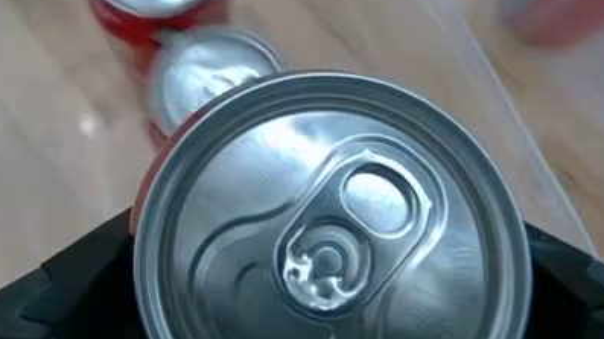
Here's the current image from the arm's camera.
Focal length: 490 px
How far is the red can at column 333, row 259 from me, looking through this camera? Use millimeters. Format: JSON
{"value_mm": 67}
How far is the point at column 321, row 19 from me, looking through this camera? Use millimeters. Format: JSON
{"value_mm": 340}
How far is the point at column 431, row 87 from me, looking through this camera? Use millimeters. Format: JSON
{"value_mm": 340}
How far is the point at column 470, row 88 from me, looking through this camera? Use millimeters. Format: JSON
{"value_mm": 343}
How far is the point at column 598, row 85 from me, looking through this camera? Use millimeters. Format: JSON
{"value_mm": 356}
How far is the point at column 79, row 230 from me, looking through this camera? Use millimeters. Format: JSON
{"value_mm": 286}
